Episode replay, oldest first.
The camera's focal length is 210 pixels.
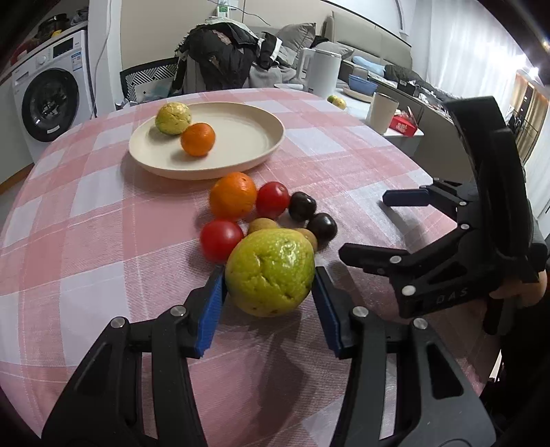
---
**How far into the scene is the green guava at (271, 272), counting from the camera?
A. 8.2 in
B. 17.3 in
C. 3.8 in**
C. 3.8 in

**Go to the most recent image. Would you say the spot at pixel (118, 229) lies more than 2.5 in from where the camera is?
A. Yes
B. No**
A. Yes

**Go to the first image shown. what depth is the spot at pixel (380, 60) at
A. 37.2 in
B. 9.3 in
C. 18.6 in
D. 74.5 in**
D. 74.5 in

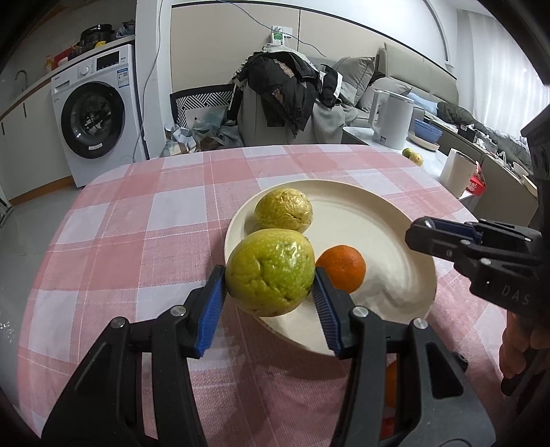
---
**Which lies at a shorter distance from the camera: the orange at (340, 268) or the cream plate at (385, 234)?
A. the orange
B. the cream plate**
A. the orange

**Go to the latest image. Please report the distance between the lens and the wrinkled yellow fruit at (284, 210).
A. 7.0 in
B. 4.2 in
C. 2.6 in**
A. 7.0 in

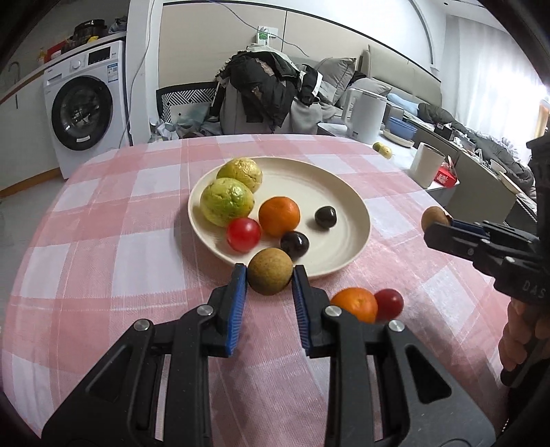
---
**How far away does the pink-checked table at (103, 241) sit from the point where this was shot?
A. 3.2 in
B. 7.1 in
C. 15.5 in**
B. 7.1 in

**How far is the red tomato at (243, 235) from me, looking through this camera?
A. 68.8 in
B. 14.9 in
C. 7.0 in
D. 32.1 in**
C. 7.0 in

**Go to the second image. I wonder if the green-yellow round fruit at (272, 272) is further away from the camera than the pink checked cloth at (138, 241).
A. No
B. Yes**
A. No

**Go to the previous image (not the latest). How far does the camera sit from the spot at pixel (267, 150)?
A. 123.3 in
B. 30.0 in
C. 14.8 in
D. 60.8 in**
C. 14.8 in

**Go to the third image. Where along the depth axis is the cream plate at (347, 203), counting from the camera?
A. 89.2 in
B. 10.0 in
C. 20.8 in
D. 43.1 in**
B. 10.0 in

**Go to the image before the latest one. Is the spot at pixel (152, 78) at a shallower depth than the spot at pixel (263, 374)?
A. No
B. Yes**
A. No

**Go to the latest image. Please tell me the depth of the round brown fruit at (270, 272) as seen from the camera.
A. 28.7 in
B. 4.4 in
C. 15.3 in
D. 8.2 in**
B. 4.4 in

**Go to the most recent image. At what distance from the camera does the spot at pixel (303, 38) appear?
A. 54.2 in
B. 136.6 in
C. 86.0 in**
A. 54.2 in

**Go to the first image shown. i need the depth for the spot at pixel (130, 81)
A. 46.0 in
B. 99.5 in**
A. 46.0 in

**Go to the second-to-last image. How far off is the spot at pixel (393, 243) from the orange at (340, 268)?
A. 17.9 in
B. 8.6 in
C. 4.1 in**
C. 4.1 in

